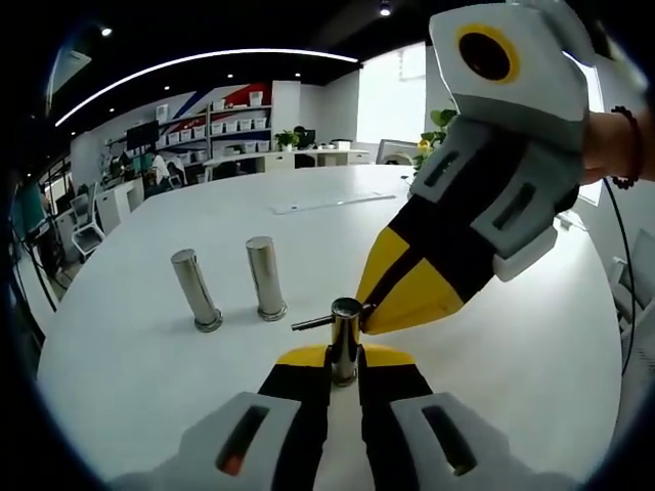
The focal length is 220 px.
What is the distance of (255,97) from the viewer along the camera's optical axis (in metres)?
3.84

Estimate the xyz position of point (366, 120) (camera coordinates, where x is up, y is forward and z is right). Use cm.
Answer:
(251.5, 365.7, 51.8)

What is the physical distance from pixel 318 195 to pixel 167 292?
392 mm

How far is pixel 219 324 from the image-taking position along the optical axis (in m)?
0.15

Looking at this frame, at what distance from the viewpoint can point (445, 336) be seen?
0.488 ft

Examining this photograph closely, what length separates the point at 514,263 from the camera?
62mm

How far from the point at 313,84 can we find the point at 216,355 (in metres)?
6.23

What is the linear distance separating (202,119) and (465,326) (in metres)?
5.64

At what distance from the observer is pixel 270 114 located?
4215 millimetres

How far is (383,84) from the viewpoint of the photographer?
9.896 feet

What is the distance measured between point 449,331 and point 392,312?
101 mm

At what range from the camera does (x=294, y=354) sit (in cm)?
8.8

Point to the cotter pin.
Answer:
[312,323]

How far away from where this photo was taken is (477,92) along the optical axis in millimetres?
65

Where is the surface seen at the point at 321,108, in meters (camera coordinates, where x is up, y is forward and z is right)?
(3.724, 4.857, -0.488)

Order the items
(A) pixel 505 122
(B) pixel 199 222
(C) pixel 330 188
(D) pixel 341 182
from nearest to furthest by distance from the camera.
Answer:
1. (A) pixel 505 122
2. (B) pixel 199 222
3. (C) pixel 330 188
4. (D) pixel 341 182

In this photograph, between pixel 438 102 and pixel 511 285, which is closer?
pixel 511 285

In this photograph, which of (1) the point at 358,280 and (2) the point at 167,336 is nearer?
(2) the point at 167,336
